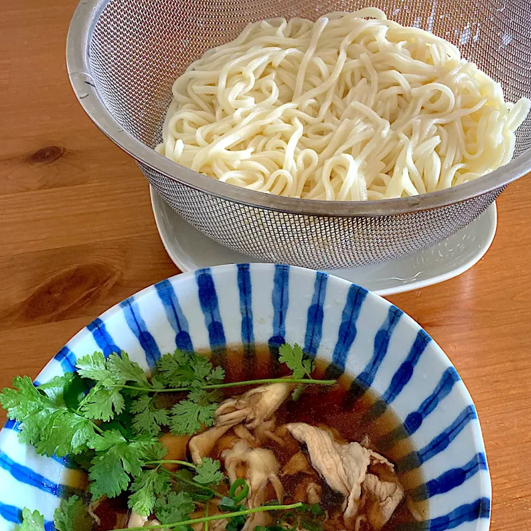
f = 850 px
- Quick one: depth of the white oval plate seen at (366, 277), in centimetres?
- 38.7 cm
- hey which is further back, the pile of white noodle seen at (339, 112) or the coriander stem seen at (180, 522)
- the pile of white noodle
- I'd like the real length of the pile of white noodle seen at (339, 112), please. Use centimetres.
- 16.5 cm
